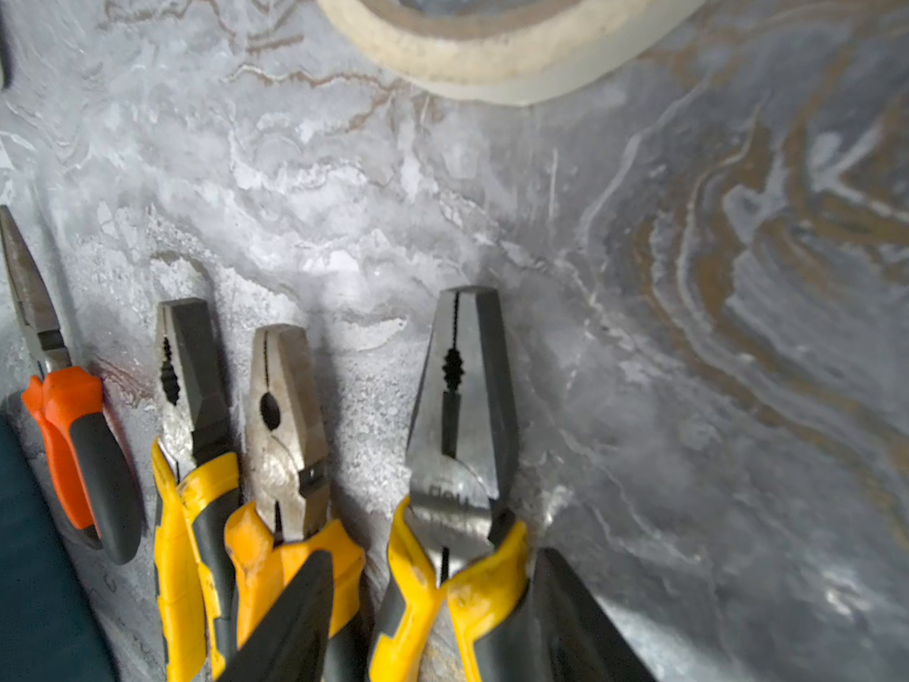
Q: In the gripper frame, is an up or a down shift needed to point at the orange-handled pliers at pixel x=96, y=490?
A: Down.
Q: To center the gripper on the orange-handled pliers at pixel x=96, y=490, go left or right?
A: Left.
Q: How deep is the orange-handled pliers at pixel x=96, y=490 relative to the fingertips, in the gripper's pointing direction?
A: 7.6 cm.
